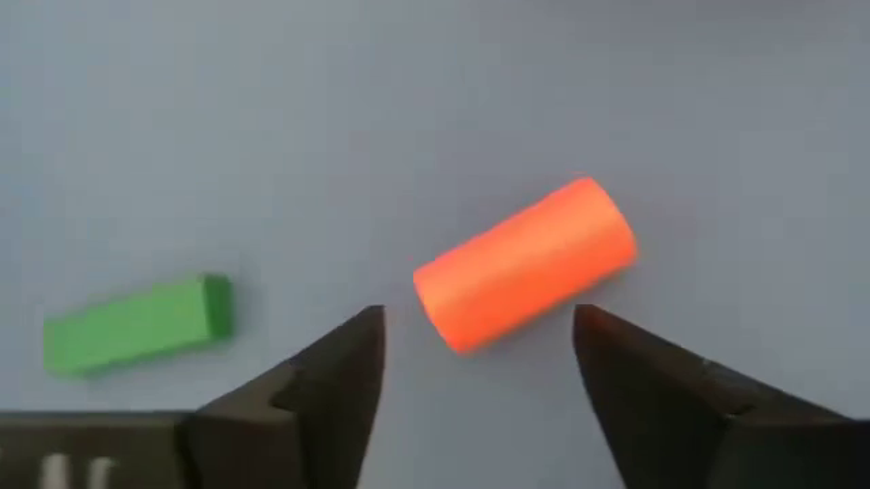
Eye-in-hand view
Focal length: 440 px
Question: If the wrist camera were rolled a half turn about its viewing axis before the shot, which side of the red-orange cylinder block at <525, 265> would the green bar at <133, 323> appear on, left or right?
Answer: right

Question: Along the image's horizontal, which way should someone push the red-orange cylinder block at <525, 265> to move it toward the green bar at <133, 323>, left or right?
Answer: left

